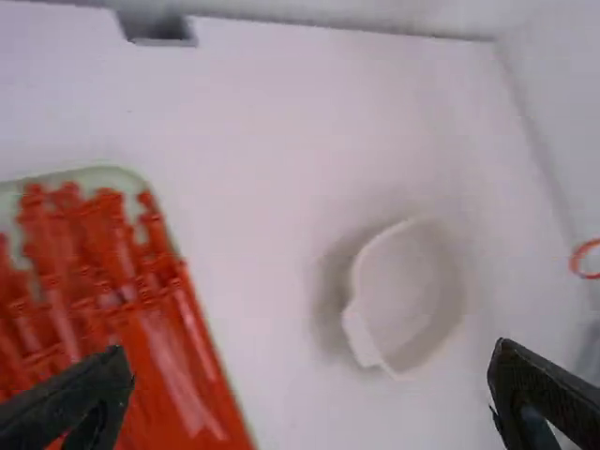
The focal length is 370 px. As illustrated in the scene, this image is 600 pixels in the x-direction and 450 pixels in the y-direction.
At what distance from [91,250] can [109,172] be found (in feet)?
0.188

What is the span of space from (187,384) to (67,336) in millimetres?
83

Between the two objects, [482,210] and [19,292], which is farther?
[482,210]

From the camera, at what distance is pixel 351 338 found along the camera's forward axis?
0.318m

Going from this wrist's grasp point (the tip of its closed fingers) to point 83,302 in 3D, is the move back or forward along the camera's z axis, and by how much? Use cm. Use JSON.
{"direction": "forward", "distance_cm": 12.9}

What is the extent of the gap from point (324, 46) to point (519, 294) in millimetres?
507

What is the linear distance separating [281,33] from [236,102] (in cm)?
12.2

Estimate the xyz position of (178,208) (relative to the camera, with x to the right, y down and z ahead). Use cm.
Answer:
(-10.2, -1.6, 28.9)

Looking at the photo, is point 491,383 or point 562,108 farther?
point 562,108

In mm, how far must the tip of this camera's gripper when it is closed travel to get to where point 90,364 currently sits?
51

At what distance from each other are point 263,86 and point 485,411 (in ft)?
1.607

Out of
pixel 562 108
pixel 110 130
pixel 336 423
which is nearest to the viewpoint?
pixel 110 130

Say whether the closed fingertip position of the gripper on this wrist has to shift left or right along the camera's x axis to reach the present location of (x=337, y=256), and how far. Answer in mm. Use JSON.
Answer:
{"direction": "right", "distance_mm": 29}

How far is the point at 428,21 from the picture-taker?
0.597m

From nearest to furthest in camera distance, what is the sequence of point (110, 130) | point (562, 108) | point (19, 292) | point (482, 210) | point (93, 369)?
point (93, 369) < point (19, 292) < point (110, 130) < point (482, 210) < point (562, 108)

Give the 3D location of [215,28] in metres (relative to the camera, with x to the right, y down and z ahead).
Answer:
(-0.090, -0.194, 0.352)

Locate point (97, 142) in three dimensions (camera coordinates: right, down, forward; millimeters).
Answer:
(-153, -62, 264)

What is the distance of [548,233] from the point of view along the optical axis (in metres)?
0.763

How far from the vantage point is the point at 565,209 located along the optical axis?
2.720 feet

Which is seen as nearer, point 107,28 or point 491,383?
point 491,383

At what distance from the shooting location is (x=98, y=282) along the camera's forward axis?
0.232 m

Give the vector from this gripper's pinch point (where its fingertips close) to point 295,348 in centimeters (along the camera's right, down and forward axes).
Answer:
(-1.2, 7.2, 23.2)

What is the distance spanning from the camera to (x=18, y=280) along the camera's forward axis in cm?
21.2

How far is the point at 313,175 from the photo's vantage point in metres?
0.385

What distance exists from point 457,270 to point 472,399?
0.172 meters

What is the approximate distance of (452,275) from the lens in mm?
456

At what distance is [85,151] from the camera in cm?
25.7
